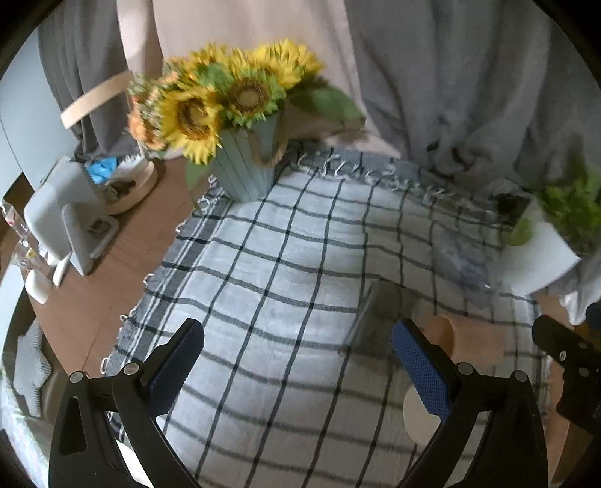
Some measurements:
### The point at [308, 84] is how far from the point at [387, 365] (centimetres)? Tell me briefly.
They're about 41.5 cm apart.

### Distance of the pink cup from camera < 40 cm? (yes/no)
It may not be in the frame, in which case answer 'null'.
yes

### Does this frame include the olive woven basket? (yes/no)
no

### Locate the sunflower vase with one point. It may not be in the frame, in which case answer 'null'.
[244, 169]

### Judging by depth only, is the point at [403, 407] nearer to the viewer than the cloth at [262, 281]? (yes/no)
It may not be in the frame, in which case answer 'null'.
yes

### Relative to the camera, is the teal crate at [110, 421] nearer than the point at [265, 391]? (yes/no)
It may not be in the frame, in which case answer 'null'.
null

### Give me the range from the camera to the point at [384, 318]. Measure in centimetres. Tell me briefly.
Around 27.2 cm.

